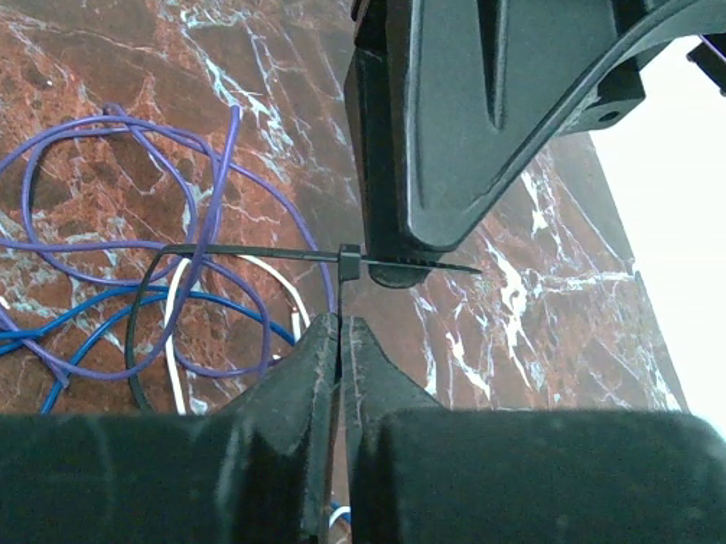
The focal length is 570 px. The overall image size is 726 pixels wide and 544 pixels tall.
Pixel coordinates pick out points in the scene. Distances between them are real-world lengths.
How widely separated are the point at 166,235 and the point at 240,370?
0.053 meters

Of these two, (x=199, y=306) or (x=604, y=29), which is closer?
(x=604, y=29)

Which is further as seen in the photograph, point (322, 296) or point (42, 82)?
point (322, 296)

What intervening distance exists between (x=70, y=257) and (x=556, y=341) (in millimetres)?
318

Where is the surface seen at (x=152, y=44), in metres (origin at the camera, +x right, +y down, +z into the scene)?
(-0.085, -0.092, 0.222)

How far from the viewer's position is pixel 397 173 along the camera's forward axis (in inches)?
5.31

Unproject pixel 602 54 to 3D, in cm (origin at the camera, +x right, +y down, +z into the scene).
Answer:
(6.2, -5.7, 14.7)

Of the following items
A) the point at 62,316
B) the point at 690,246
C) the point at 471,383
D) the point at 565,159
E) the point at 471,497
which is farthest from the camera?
the point at 690,246

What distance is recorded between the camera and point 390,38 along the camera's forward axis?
0.442ft

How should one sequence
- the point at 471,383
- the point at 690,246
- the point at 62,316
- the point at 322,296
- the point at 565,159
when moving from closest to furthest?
the point at 62,316
the point at 322,296
the point at 471,383
the point at 565,159
the point at 690,246

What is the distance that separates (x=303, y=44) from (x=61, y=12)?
0.132 m

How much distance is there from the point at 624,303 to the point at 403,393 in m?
0.487

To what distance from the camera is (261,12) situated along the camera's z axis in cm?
28.3

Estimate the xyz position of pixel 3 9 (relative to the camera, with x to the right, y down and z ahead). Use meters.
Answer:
(-0.120, -0.087, 0.180)

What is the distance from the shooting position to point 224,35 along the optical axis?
0.256 metres

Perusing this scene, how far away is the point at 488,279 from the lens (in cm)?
35.3

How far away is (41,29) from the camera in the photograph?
0.188 meters

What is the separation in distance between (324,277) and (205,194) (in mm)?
62

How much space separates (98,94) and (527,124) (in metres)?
0.147

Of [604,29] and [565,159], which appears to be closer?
[604,29]

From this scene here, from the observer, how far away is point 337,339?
12.7cm

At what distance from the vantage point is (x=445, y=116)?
13.7cm

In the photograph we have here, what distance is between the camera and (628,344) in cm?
49.3
